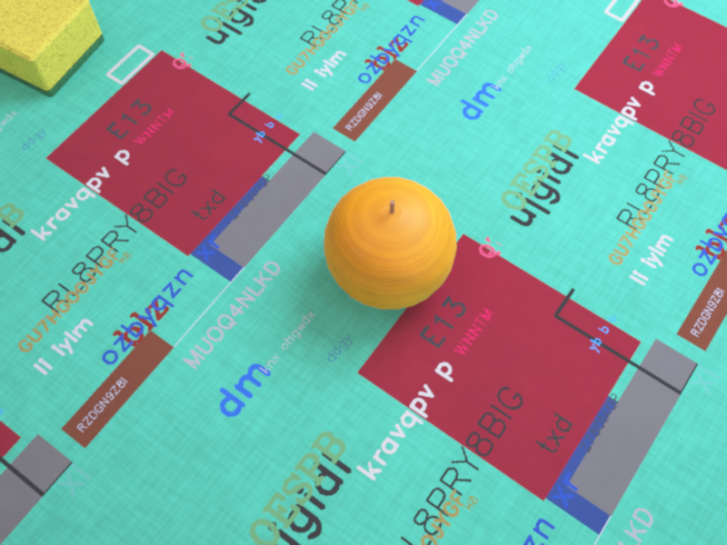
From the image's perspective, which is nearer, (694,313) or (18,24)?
(694,313)

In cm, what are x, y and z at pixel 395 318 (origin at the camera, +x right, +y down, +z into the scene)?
(1.9, 2.7, 47.6)

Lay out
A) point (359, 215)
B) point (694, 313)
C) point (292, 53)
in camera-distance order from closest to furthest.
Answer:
point (359, 215) < point (694, 313) < point (292, 53)

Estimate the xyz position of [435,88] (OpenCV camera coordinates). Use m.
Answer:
(0.049, -0.124, 0.550)

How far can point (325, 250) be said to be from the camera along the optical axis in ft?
1.477

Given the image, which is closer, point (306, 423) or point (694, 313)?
point (306, 423)

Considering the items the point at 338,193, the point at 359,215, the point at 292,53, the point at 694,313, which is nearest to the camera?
the point at 359,215

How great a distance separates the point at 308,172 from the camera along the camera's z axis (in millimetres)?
520

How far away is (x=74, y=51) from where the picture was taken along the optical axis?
54.3 cm

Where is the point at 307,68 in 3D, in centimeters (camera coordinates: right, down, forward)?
(-3.8, -13.9, 55.8)

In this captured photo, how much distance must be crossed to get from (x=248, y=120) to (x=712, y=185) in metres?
0.300

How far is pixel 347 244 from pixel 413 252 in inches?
1.38

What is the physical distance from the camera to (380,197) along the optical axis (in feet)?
1.423

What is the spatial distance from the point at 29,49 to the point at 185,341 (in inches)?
8.47

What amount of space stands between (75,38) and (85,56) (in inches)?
0.75

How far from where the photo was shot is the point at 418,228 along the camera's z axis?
42.7 centimetres

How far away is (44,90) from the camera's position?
0.542 m

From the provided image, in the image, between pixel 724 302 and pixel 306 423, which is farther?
pixel 724 302

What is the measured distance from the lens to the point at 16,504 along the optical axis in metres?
0.429

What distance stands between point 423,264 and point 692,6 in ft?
1.035

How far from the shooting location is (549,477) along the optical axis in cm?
43.5

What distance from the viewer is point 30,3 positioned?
532 millimetres

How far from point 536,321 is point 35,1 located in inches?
14.96
